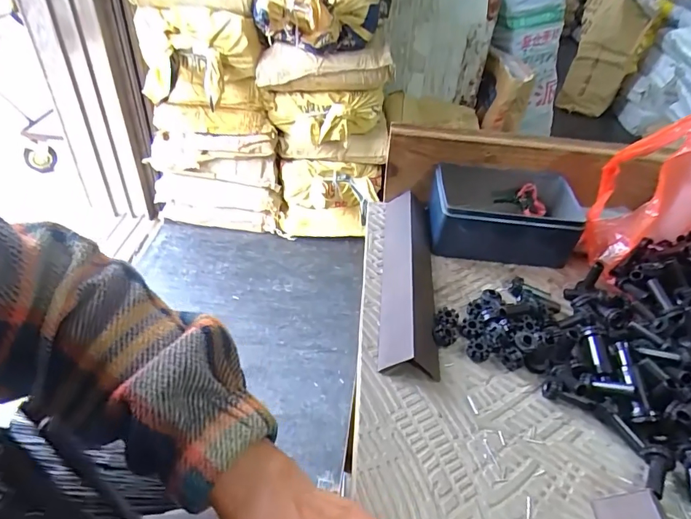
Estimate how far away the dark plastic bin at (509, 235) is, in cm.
49.0
